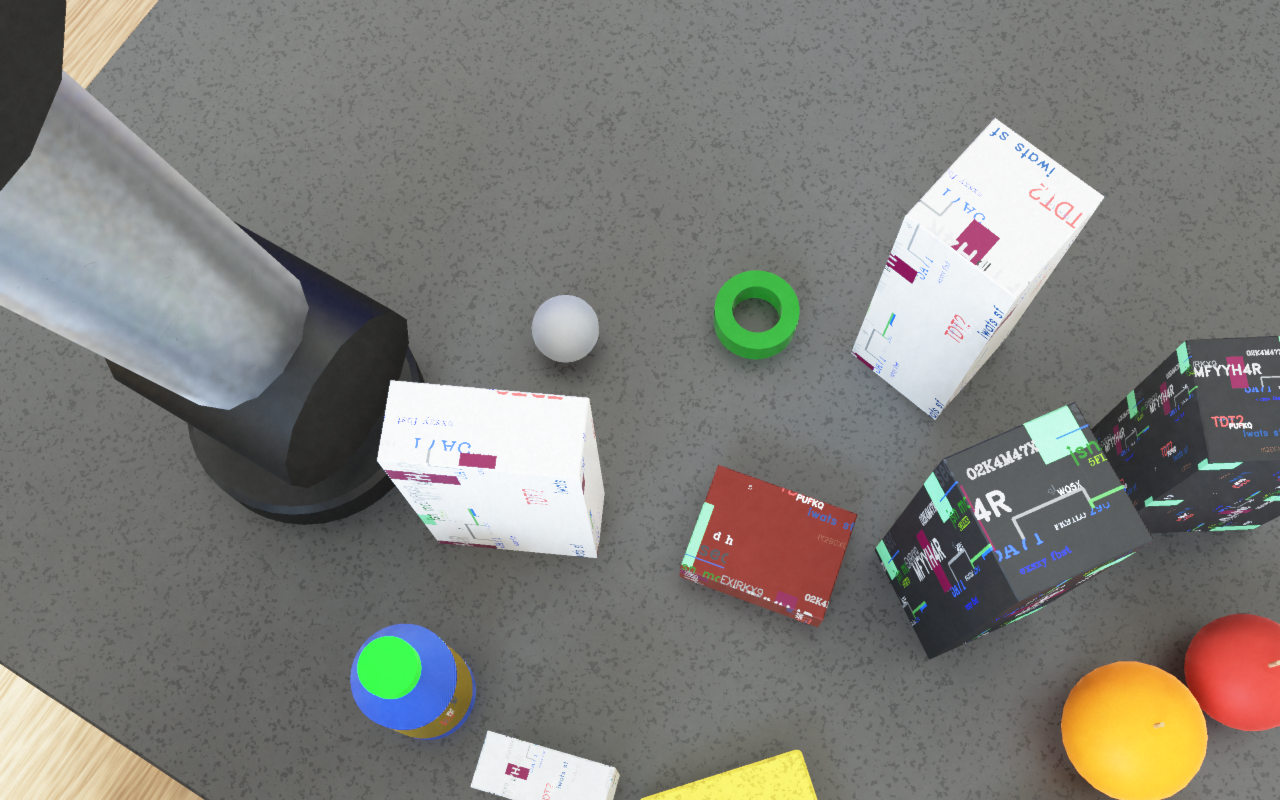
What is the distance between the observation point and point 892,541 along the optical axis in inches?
29.43

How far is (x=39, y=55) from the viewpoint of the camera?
0.369 m

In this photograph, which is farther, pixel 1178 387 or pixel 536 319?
pixel 536 319

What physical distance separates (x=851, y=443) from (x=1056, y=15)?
0.354 meters

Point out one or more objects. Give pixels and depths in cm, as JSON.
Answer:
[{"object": "box", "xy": [768, 546], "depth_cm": 77.0}]

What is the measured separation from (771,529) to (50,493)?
0.452 m

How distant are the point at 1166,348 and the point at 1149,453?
5.78 inches

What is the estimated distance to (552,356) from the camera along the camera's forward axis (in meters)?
0.815

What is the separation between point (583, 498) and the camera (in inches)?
25.83

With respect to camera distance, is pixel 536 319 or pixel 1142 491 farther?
pixel 536 319

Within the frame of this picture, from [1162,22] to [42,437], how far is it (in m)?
0.809

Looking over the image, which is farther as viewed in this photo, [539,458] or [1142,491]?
[1142,491]

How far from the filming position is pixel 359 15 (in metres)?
0.926

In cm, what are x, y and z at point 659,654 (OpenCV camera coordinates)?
(1.2, 15.3, 77.9)

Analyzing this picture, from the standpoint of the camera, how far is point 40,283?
46.5 cm

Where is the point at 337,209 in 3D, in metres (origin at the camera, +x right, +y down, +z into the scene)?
(-0.205, -0.129, 0.877)

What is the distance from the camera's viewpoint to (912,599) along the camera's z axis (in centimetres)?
75.6

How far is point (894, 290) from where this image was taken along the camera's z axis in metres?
0.724
